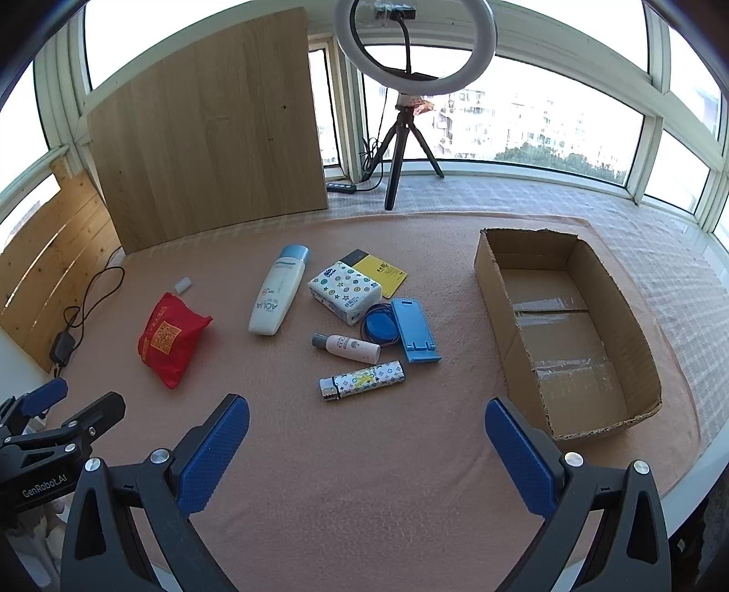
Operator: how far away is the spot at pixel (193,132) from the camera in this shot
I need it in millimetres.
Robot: 367mm.
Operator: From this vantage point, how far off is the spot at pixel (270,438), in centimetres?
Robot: 24.0cm.
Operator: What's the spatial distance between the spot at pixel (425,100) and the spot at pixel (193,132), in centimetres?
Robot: 43.2cm.
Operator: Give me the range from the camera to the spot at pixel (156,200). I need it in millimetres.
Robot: 441mm.
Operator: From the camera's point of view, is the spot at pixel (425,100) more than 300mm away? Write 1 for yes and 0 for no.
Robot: 1
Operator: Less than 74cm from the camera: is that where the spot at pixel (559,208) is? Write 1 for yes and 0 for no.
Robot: 1
